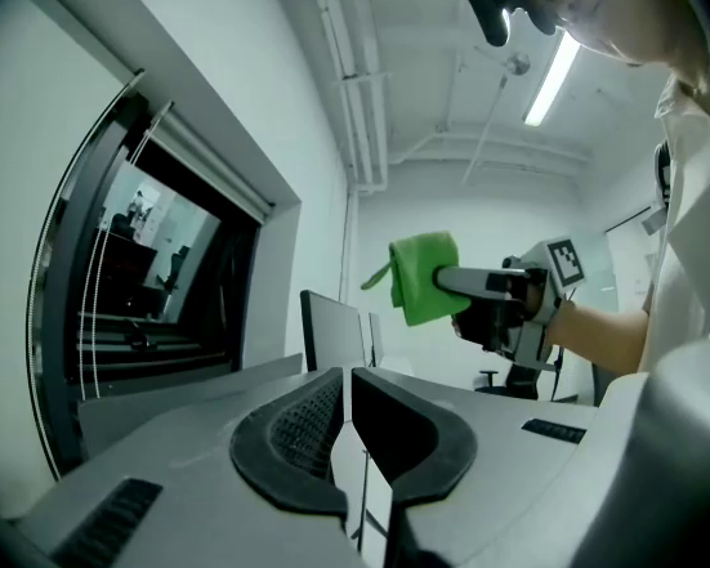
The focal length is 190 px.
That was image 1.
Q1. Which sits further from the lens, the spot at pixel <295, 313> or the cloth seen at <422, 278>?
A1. spot at pixel <295, 313>

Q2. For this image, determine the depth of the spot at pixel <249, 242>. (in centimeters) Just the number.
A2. 95.7

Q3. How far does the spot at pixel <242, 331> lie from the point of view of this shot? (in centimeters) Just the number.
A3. 89.1

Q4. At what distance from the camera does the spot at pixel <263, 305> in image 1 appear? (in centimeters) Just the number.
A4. 91.5

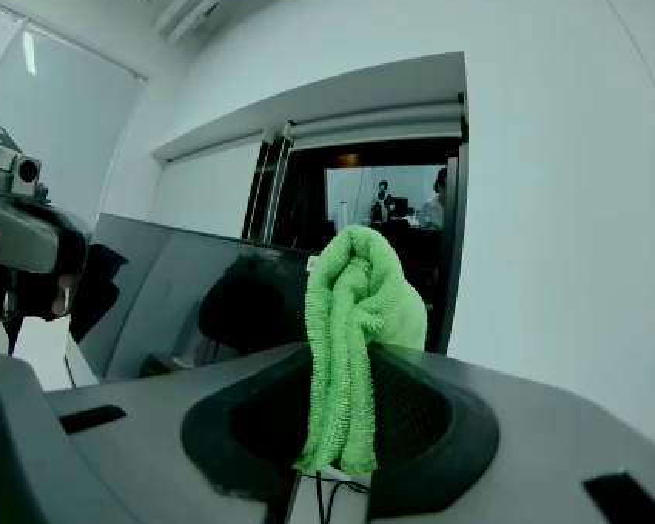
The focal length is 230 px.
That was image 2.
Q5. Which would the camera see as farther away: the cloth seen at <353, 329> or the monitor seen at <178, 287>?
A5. monitor

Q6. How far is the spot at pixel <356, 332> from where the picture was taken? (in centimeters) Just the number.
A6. 9.5

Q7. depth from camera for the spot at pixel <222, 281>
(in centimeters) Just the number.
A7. 17.1

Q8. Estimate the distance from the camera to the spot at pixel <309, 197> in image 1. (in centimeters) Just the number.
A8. 110.0

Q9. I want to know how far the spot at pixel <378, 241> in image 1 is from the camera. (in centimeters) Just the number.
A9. 238.0

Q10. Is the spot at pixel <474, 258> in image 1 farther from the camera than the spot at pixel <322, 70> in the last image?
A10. Yes

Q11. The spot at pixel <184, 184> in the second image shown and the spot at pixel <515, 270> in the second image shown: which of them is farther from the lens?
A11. spot at pixel <184, 184> in the second image shown

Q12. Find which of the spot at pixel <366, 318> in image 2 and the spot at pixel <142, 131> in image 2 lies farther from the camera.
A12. spot at pixel <142, 131> in image 2

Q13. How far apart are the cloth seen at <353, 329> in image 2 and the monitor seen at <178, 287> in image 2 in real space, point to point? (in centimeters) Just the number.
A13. 17.7

